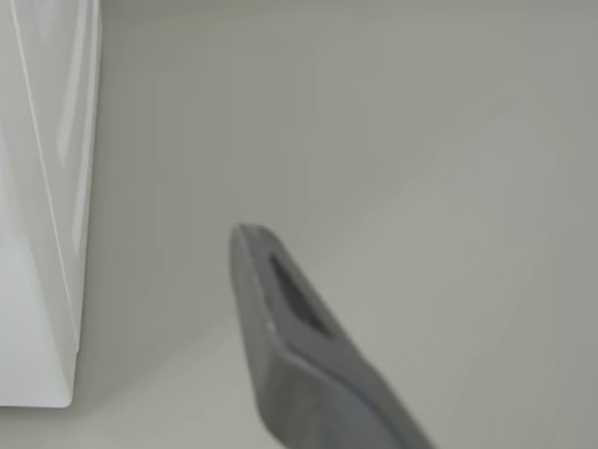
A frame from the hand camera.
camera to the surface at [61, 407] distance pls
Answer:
around 0.454 metres
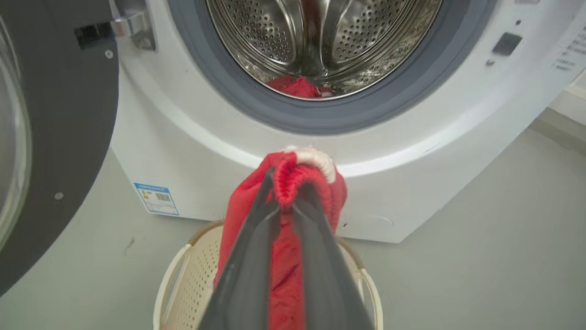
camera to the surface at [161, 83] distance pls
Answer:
around 0.309 metres
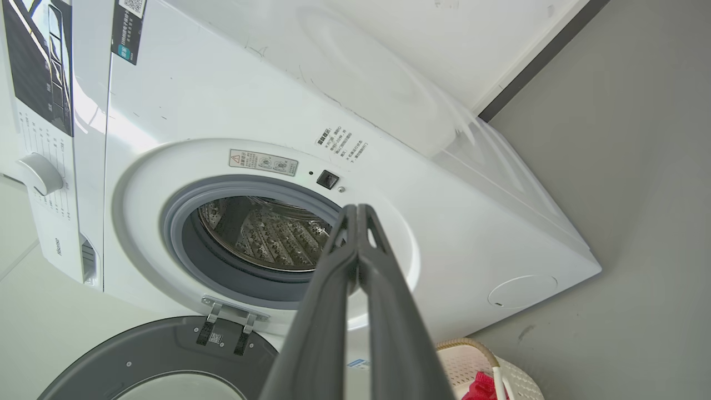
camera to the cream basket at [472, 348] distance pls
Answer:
around 0.445 metres
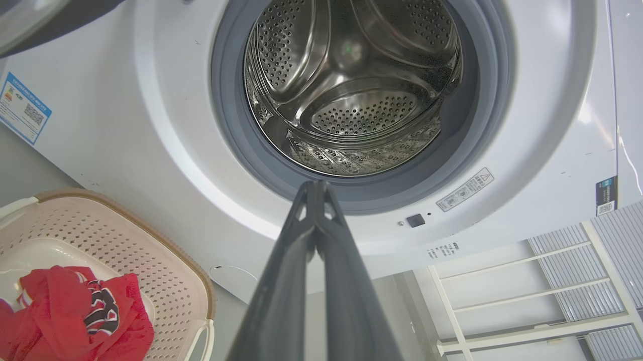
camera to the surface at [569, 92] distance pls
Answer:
around 0.248 metres
